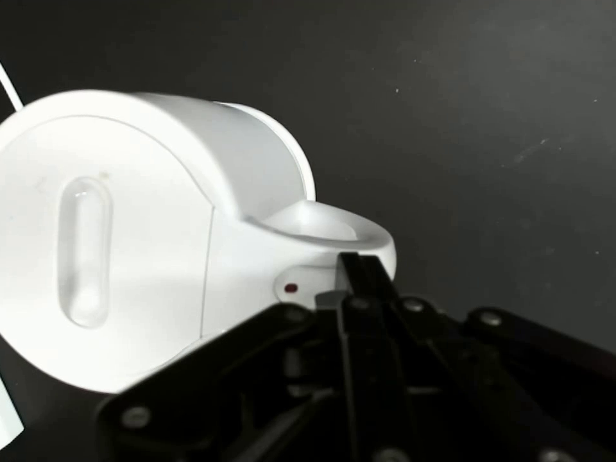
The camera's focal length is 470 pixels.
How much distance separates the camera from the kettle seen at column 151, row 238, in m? ~0.171 meters.
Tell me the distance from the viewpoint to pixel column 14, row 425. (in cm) ~41.4 centimeters.
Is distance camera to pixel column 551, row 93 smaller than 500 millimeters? Yes.
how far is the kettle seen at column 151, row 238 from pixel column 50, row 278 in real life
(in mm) ~48 millimeters.
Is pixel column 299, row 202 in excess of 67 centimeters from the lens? No.
